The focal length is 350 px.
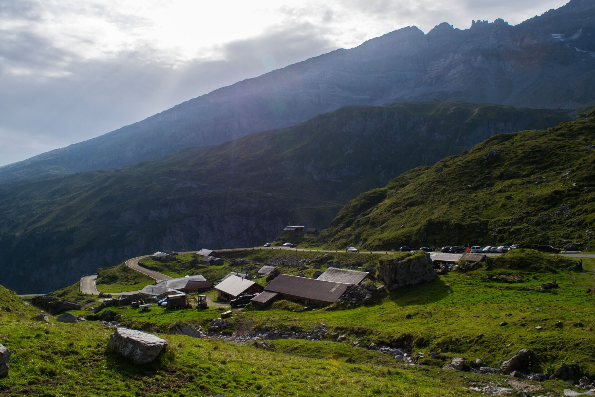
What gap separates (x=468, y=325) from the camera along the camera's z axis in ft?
99.4

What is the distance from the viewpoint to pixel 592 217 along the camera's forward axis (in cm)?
6002

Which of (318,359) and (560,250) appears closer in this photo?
(318,359)

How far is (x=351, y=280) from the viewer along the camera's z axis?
5505 cm

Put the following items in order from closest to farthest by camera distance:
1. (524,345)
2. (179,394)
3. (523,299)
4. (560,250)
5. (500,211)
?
1. (179,394)
2. (524,345)
3. (523,299)
4. (560,250)
5. (500,211)

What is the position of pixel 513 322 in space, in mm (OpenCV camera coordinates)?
(17347, 9913, 28347)

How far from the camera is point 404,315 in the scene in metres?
36.5

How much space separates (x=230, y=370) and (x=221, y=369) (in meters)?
0.47

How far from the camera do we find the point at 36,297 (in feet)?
191

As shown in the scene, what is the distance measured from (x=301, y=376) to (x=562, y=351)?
1728 centimetres

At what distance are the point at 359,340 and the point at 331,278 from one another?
25.6 metres

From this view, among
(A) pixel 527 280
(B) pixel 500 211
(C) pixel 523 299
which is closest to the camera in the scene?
(C) pixel 523 299

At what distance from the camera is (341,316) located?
41.3m

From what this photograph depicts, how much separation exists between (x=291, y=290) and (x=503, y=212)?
51232mm

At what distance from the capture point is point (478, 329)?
28.7 metres

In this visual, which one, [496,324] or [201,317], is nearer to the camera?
[496,324]

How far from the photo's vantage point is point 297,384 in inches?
730

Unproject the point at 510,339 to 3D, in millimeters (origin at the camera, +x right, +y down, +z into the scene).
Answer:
(15536, 10353, 25854)

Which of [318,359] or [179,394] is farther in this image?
[318,359]

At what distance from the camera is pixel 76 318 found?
40.1 meters

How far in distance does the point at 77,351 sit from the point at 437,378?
21311mm

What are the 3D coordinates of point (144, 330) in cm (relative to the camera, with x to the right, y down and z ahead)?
(-1822, 1566, 4168)

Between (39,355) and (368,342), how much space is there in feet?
80.8
